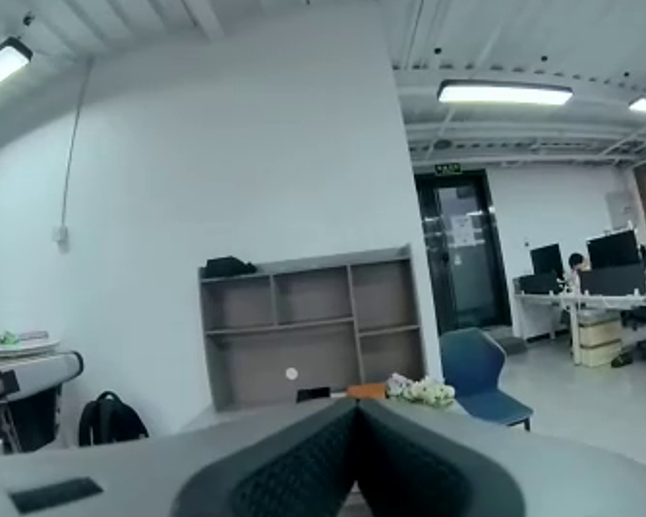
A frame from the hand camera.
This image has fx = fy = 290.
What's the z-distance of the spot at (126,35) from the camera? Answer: It's about 148.5 centimeters away.
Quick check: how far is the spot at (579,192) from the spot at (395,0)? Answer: About 413.9 centimeters.
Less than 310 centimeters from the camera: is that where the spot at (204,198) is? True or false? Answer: True
